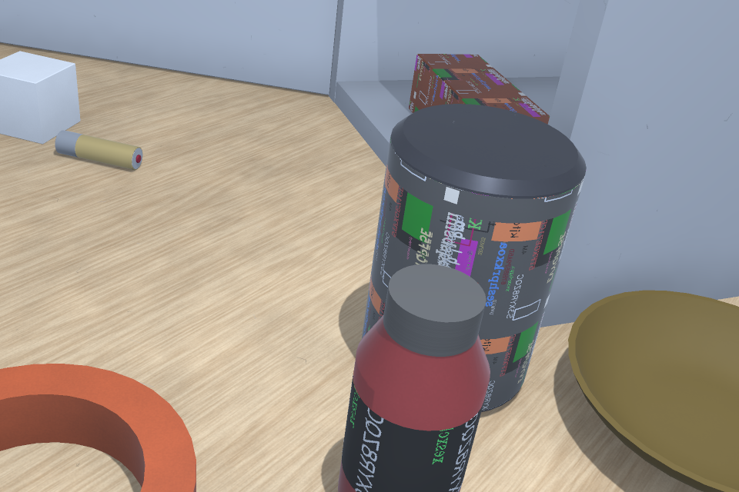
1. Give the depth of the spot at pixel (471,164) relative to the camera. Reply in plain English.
Relative to the camera, the spot at pixel (471,164) sits at a depth of 26.9 centimetres.
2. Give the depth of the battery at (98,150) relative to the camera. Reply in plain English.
Relative to the camera, the battery at (98,150) sits at a depth of 45.9 centimetres.
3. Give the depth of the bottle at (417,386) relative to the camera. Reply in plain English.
Relative to the camera, the bottle at (417,386) sits at a depth of 23.2 centimetres.
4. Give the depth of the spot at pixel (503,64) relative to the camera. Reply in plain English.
Relative to the camera, the spot at pixel (503,64) sits at a depth of 62.6 centimetres.
